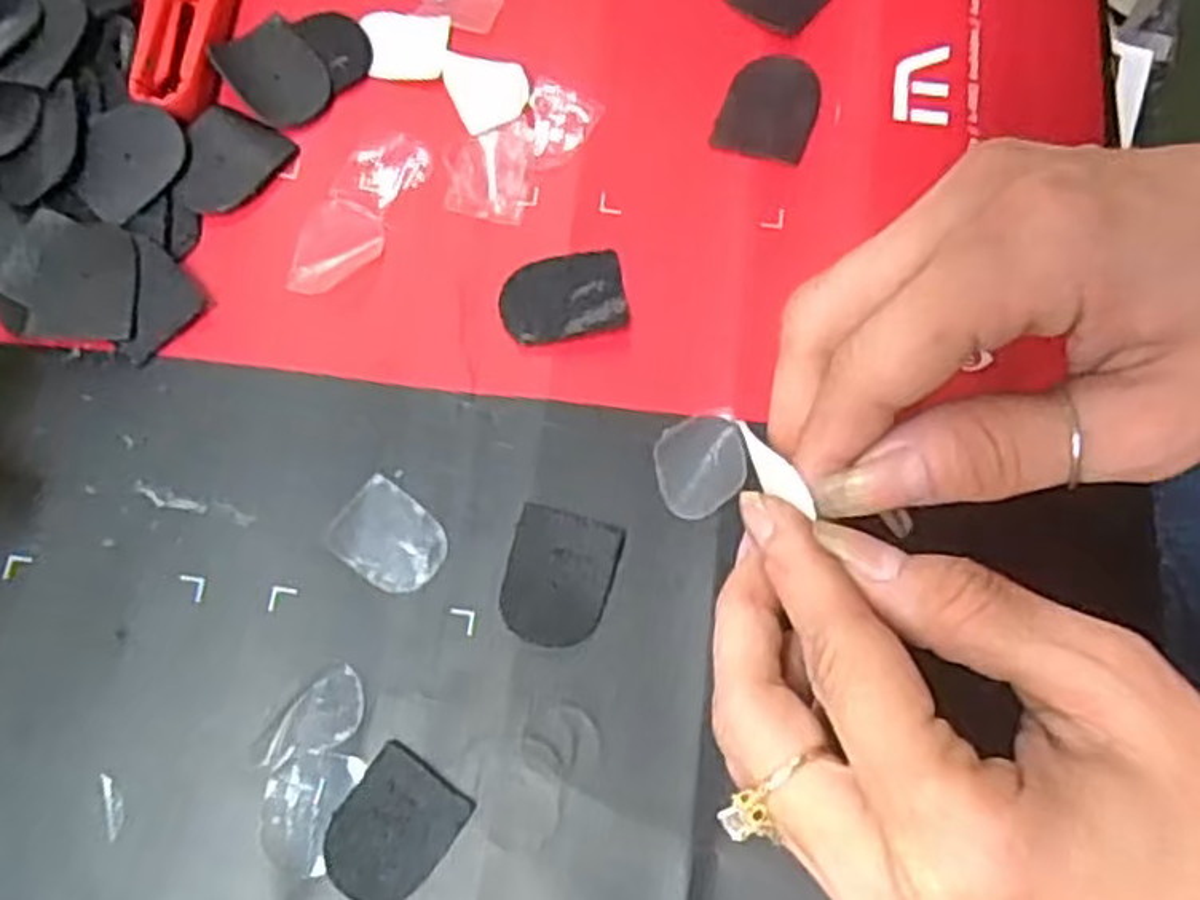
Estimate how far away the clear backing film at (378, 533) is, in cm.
27.1
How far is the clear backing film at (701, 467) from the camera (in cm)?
27.3
